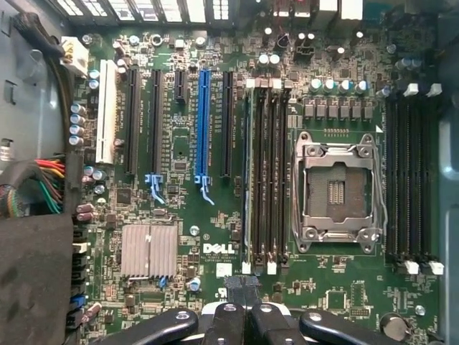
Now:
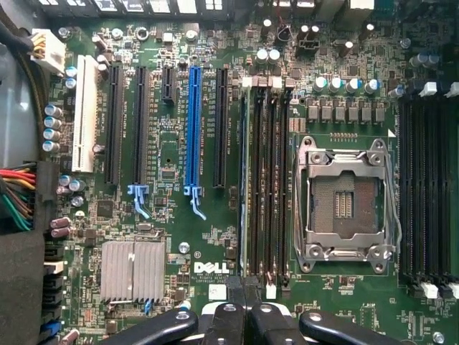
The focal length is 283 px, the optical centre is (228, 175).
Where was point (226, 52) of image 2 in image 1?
[231, 57]
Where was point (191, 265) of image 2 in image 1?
[200, 246]
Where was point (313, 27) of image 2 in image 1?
[309, 35]
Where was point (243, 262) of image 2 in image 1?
[247, 243]
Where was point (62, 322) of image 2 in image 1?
[86, 296]
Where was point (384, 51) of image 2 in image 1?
[372, 56]
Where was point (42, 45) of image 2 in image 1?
[70, 51]
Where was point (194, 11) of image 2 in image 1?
[203, 21]
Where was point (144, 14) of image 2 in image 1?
[158, 22]
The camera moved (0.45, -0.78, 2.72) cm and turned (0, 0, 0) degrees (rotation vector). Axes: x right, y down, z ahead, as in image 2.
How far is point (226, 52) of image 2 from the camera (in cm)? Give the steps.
In image 1: (231, 57)
Lens distortion: small
Without the rotation = (231, 57) rotated by (0, 0, 0) degrees = (231, 57)
Disparity in x = 231 - 226 = 5 px, too small to triangulate
Depth by eye: about 22.4 cm
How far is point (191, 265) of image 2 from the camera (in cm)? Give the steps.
In image 1: (200, 246)
Lens distortion: small
Without the rotation = (200, 246) rotated by (0, 0, 0) degrees = (200, 246)
Disparity in y = 246 - 265 = -19 px
Pixels from centre = 246 - 175 = 71 px
Depth = (focal length * move down - pixels from centre * move ahead) / disparity = (283 * (-0.78) - 71 * 2.72) / (-19) = (-220.74 - 193.12) / (-19) = -413.86 / (-19) = 21.8 cm
